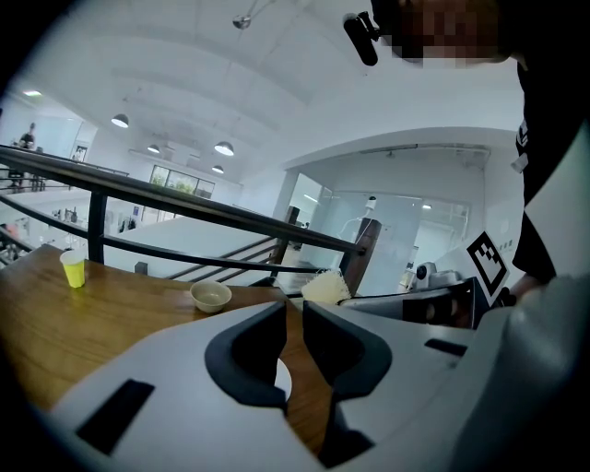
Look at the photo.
Q1. What's the additional depth of the spot at pixel [206, 144] compared with the spot at pixel [384, 238]? Give it in m. Digits only.
A1. 0.96

Q2. What distance is the spot at pixel [184, 219] from the camera at? Give it in m. Digits only.
A2. 1.65

Q3. Is it more than 1.4 m from the camera to the spot at pixel [186, 133]?
A3. Yes.

